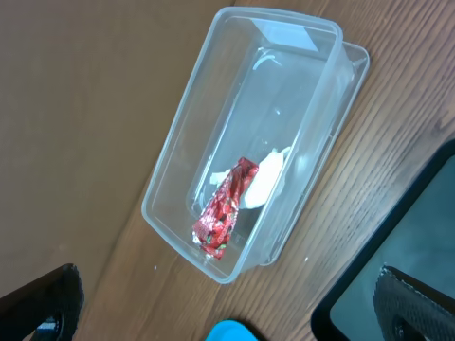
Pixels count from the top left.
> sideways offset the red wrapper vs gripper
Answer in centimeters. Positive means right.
-0.8
